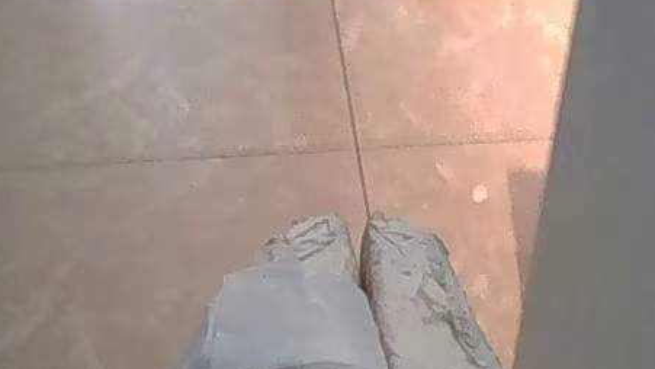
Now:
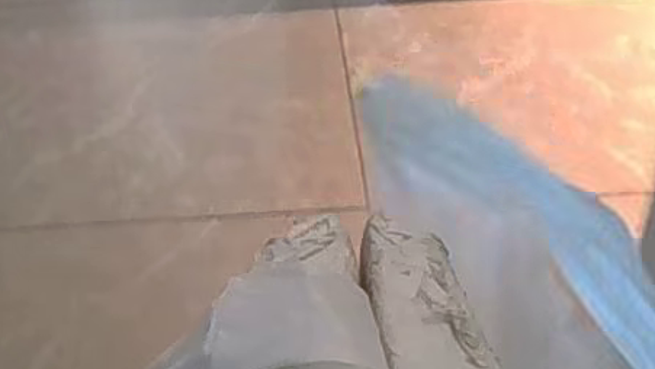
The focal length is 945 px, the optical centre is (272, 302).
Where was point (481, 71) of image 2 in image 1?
[462, 31]
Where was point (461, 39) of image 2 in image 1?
[443, 4]
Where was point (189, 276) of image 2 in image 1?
[192, 206]
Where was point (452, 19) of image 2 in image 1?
out of view
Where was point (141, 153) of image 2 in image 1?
[147, 103]
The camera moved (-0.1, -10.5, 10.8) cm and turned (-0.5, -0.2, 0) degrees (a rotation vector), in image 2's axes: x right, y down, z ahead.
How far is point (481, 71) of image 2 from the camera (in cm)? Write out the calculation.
Match in image 1: (462, 31)
Lens distortion: small
Without the rotation = (462, 31) rotated by (0.5, 0.2, 0) degrees = (466, 22)
Disparity in y = 22 - 71 = -49 px
Pixels from centre = 22 - 302 = -280 px
Depth = (focal length · move down - pixels from centre · move ahead) / disparity = (945 · (-10.5) - (-280) · 10.8) / (-49) = (-9922.5 - (-3024)) / (-49) = -6898.5 / (-49) = 140.8 cm
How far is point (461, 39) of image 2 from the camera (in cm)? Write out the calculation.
Match in image 1: (443, 4)
Lens distortion: small
Without the rotation = (443, 4) rotated by (0.5, 0.2, 0) degrees = (447, -5)
Disparity in y = -5 - 39 = -44 px
Pixels from centre = -5 - 302 = -307 px
Depth = (focal length · move down - pixels from centre · move ahead) / disparity = (945 · (-10.5) - (-307) · 10.8) / (-44) = (-9922.5 - (-3315.6)) / (-44) = -6606.9 / (-44) = 150.2 cm
